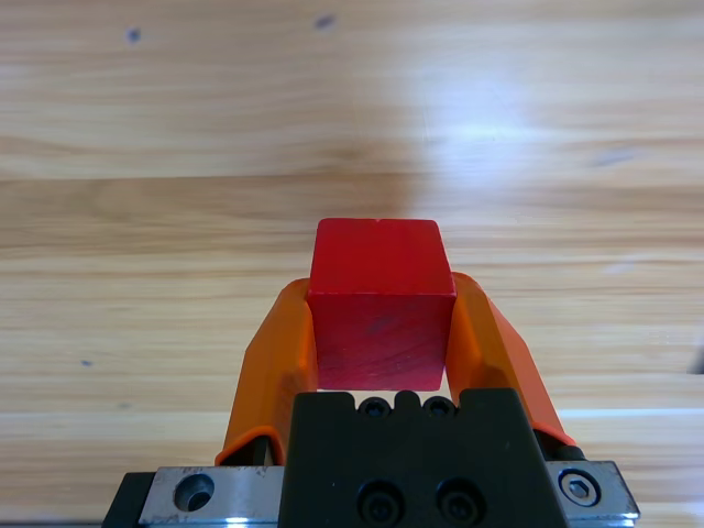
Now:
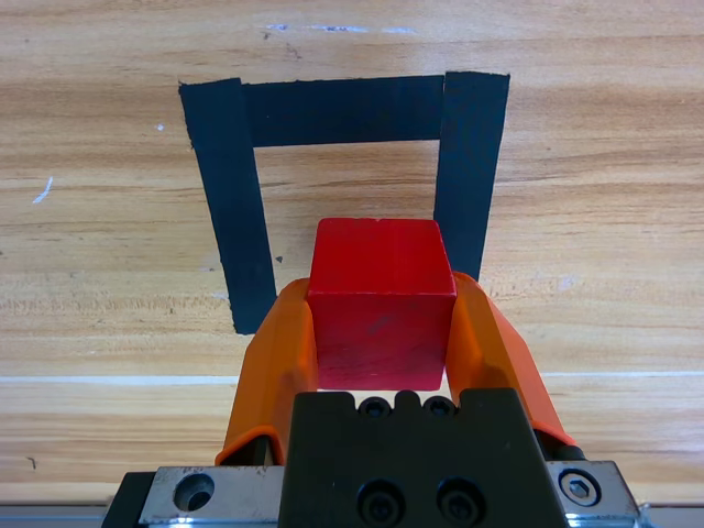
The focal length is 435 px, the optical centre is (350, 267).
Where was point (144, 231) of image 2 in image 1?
[678, 294]
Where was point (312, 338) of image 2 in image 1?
on the gripper
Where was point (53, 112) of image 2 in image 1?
[675, 208]
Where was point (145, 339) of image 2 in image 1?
[612, 378]
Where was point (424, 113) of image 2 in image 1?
out of view
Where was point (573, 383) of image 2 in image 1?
out of view
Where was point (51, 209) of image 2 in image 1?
[615, 277]
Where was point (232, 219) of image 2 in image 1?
out of view
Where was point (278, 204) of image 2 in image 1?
out of view
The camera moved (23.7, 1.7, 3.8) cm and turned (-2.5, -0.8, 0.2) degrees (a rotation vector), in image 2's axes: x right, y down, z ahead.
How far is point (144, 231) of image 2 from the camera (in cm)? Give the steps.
Match in image 1: (678, 294)
Lens distortion: small
Without the rotation = (678, 294) rotated by (2.5, 0.8, -0.2) degrees = (687, 274)
Disparity in x = 687 - 144 = 543 px
Pixels from centre = 687 - 350 = 337 px
Depth = (focal length · move right - pixels from centre · move ahead) / disparity = (435 · 23.7 - 337 · 3.8) / 543 = (10309.5 - 1280.6) / 543 = 9028.9 / 543 = 16.6 cm
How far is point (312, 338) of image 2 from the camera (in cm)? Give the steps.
Match in image 1: it moves with the camera, so can't triangulate
Estimated depth ≈ 11.9 cm
